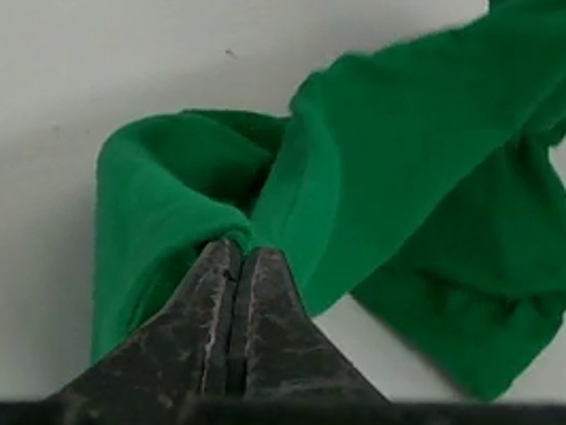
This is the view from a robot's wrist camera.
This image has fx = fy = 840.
* **farther from camera (the point at (454, 20) vs the point at (177, 392)):** point at (454, 20)
* **depth reading for the point at (15, 360) (inches):** 18.0
* **camera-to-point at (75, 190) distance (inches):** 19.5
* **the point at (309, 360) depth value (inches):** 3.7
* **depth to the point at (218, 52) (inches):** 21.6
